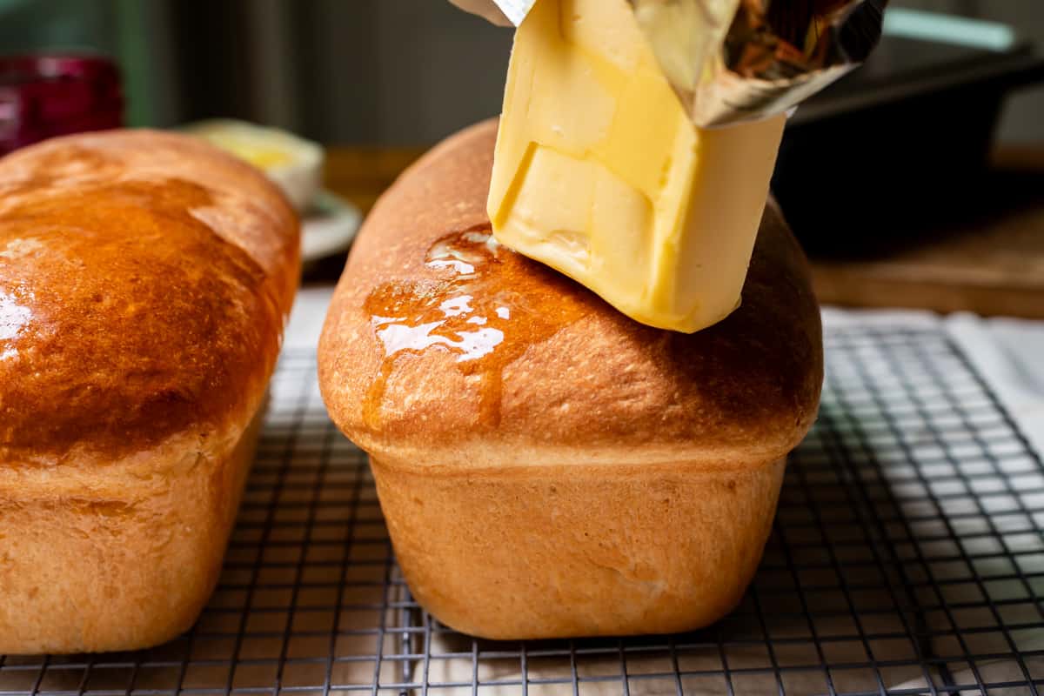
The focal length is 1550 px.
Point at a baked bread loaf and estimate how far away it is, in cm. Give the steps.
Pixel: (560, 418)
Edge pixels: (339, 289), (766, 535)
Span in the image = √((766 − 339)² + (535 − 289)²) = 493 px
True span ≈ 12.0 cm
Distance = focal length × true span ÷ span in the image = 1550 × 12.0 ÷ 493 = 37.7 cm
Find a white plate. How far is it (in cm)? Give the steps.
Pixel: (328, 226)
Edge pixels: (304, 262), (344, 200)
Span in the image = √((344 − 304)² + (262 − 200)²) = 74 px
True span ≈ 3.0 cm
Distance = focal length × true span ÷ span in the image = 1550 × 3.0 ÷ 74 = 62.8 cm
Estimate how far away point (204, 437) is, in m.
0.375
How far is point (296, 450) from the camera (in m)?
0.496
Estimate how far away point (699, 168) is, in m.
0.327
